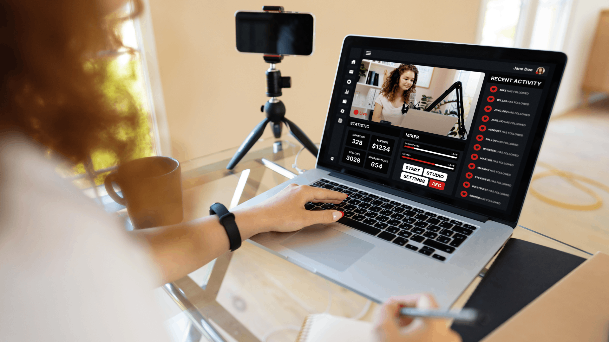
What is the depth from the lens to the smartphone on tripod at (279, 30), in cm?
93.8
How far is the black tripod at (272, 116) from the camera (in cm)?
101.7
